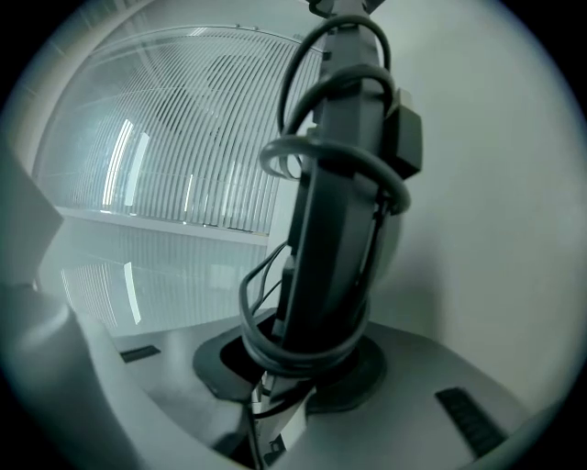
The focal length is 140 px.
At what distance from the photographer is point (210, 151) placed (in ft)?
1.181

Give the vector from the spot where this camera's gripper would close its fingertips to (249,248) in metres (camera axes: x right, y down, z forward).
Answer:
(-0.136, -0.011, 0.333)

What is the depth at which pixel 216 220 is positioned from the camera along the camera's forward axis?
0.397 m

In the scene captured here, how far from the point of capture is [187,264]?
0.382m

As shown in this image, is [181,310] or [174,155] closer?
[174,155]

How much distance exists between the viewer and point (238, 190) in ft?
1.335

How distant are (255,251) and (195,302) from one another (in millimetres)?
285

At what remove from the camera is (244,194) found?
41.4cm

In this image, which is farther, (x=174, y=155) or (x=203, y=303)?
(x=203, y=303)

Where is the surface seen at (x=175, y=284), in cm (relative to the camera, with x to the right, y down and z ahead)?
(-40.0, 16.5, 37.1)

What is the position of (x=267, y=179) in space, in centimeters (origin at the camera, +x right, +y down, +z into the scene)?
(-8.6, -18.3, 42.9)

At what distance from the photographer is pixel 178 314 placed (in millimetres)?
377

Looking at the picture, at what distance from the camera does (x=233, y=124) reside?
1.206ft

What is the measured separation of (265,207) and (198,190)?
0.219 meters

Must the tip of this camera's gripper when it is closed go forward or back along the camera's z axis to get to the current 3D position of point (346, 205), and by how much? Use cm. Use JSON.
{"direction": "back", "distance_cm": 6.9}

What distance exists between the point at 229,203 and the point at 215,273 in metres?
0.232

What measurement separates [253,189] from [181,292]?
431mm

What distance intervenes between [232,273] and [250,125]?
50.4 centimetres

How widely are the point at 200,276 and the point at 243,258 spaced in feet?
0.528

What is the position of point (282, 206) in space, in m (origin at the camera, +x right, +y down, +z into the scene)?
(-0.028, -0.075, 0.348)

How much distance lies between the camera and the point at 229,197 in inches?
15.79

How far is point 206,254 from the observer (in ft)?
1.311

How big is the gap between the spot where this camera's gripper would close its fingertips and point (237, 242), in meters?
0.364

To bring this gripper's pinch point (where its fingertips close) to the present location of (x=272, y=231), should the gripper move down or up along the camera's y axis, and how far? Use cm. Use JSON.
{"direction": "up", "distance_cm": 6.4}
